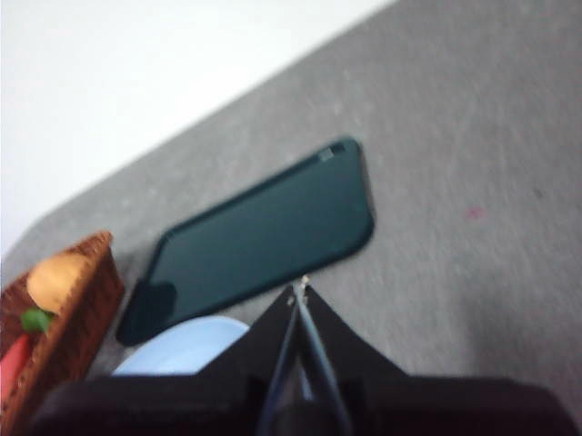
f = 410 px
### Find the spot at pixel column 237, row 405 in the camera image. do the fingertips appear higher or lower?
higher

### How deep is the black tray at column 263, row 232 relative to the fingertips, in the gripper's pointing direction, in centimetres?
approx. 23cm

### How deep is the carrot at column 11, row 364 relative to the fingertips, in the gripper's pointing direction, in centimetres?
approx. 20cm

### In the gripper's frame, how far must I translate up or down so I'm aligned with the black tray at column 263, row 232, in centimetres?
down 7cm

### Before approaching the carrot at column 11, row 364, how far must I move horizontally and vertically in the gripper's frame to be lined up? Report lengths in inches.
left 11in / down 8in

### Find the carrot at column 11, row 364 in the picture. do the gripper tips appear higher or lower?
higher

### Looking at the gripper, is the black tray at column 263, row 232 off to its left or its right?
left

